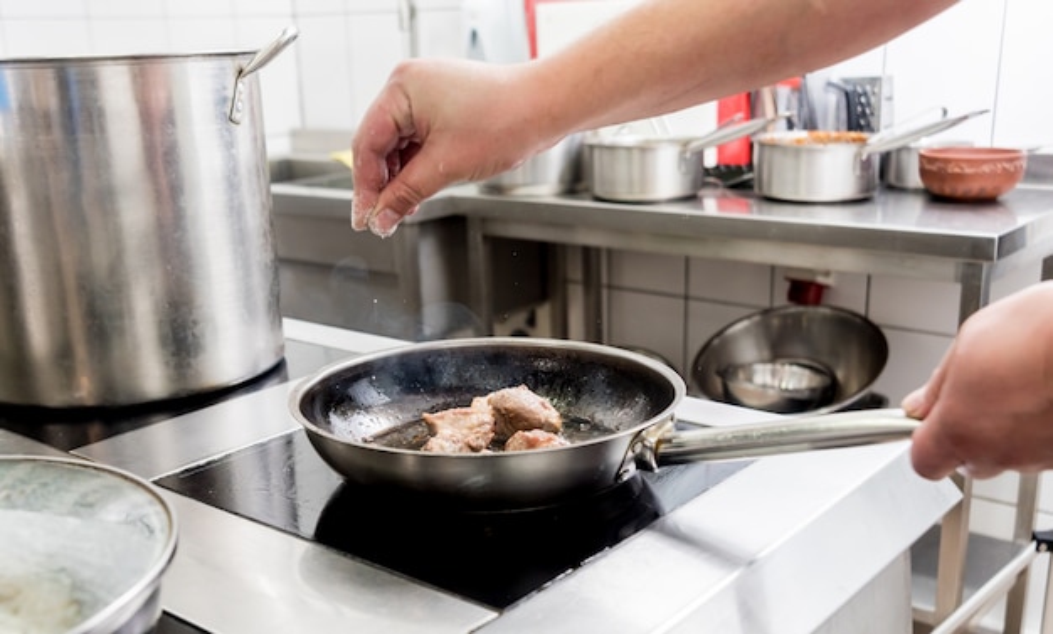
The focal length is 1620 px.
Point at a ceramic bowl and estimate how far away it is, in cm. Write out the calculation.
Pixel: (971, 172)
Opposite edges: (919, 172), (1023, 170)
Apparent size = √((1023 - 919)² + (172 - 170)²) = 104 px
Physical size ≈ 13.8 cm
Depth = focal length · physical size / apparent size = 1620 · 13.8 / 104 = 215.0 cm
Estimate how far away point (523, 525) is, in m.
1.09
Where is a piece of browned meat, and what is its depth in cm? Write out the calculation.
Pixel: (522, 412)
Opposite edges: (490, 406), (562, 419)
Apparent size = √((562 - 490)² + (419 - 406)²) = 73 px
Physical size ≈ 5.4 cm
Depth = focal length · physical size / apparent size = 1620 · 5.4 / 73 = 119.8 cm
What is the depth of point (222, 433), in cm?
126.6
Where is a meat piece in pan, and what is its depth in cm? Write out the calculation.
Pixel: (461, 429)
Opposite edges: (421, 448), (493, 419)
Apparent size = √((493 - 421)² + (448 - 419)²) = 78 px
Physical size ≈ 5.6 cm
Depth = focal length · physical size / apparent size = 1620 · 5.6 / 78 = 116.3 cm
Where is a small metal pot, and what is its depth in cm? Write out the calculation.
Pixel: (830, 162)
Opposite edges: (754, 177), (984, 111)
Apparent size = √((984 - 754)² + (177 - 111)²) = 239 px
Physical size ≈ 33.1 cm
Depth = focal length · physical size / apparent size = 1620 · 33.1 / 239 = 224.4 cm
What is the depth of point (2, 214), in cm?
128.7
